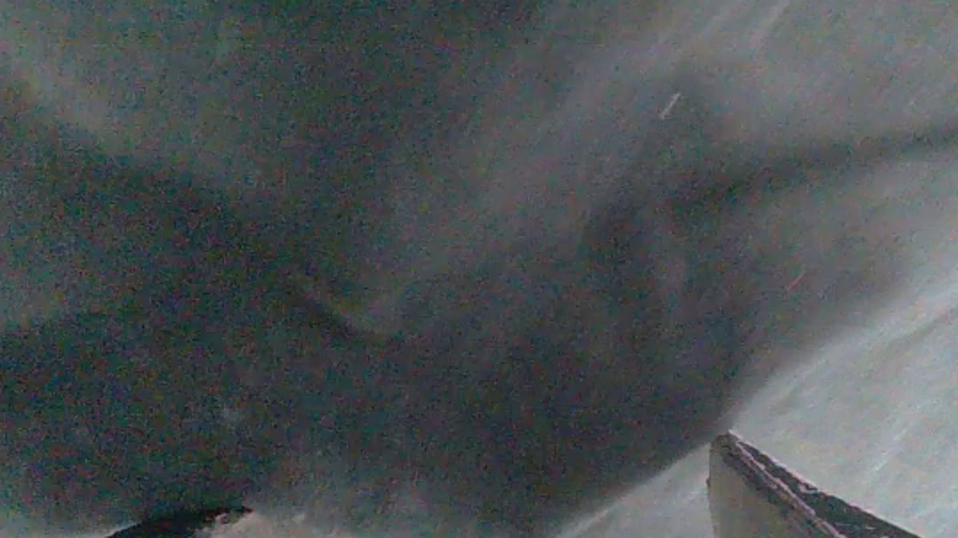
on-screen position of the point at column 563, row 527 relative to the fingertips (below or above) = below
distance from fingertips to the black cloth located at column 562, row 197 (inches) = 2
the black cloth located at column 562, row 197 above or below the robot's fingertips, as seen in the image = above
